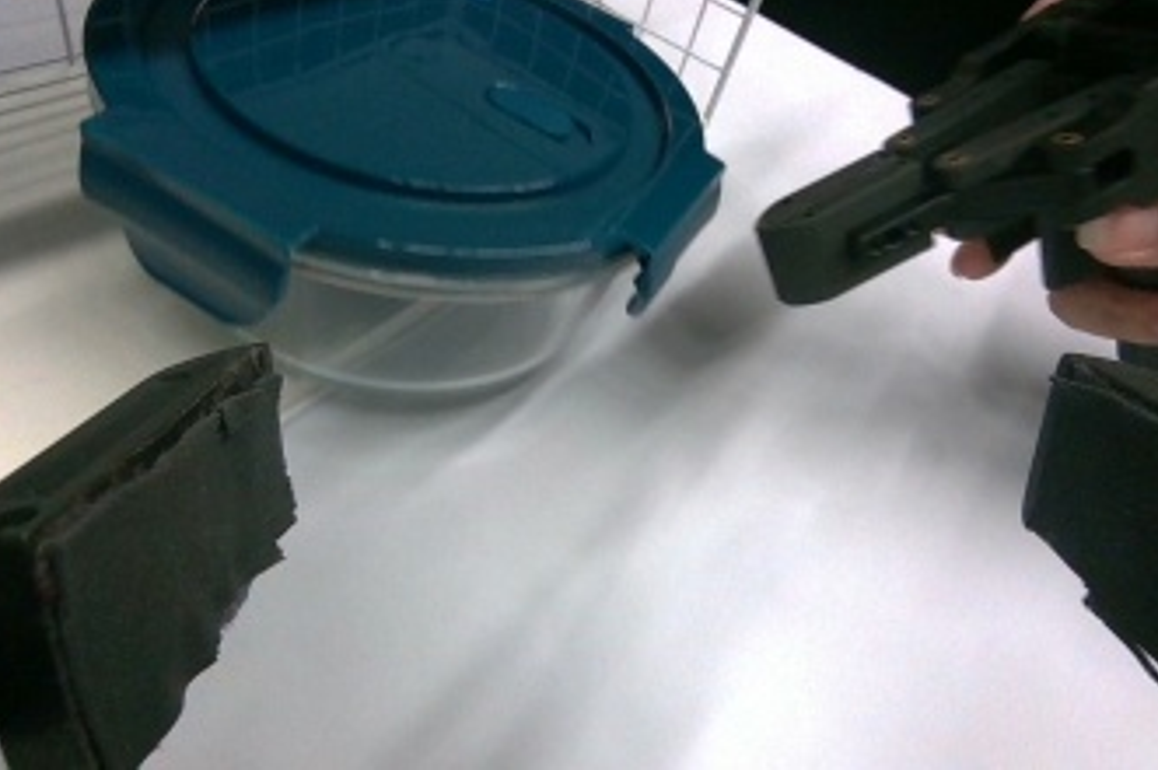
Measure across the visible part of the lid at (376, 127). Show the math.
Physical size ≈ 14.2 cm
Endpoints: (85, 127), (701, 127)
Size in the image = 701 - 85 = 616 px
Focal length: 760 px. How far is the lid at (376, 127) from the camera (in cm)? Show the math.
Depth = focal length · physical size / size in the image = 760 · 14.2 / 616 = 17.5 cm
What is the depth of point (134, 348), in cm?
19.1
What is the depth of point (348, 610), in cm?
17.6
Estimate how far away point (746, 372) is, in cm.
27.0
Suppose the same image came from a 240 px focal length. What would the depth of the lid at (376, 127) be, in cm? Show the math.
Depth = focal length · physical size / size in the image = 240 · 14.2 / 616 = 5.5 cm
